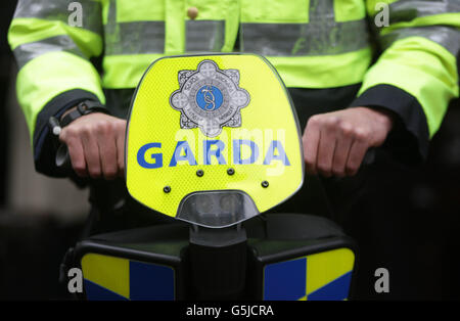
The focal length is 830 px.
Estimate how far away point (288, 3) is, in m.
1.309
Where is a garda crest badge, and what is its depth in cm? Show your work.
Location: (210, 98)
Edges: (172, 94), (247, 103)
Size in the image = √((247 − 172)² + (103 − 94)²) = 76 px
Physical size ≈ 10.4 cm
Distance from the camera = focal length × physical size ÷ size in the image = 830 × 10.4 ÷ 76 = 113.6 cm
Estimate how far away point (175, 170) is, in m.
1.142
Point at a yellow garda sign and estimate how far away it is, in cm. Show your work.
Location: (212, 132)
Edges: (128, 134), (297, 130)
Size in the image = √((297 − 128)² + (134 − 130)²) = 169 px
Physical size ≈ 23.3 cm
Distance from the camera = focal length × physical size ÷ size in the image = 830 × 23.3 ÷ 169 = 114.4 cm
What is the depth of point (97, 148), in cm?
120.4
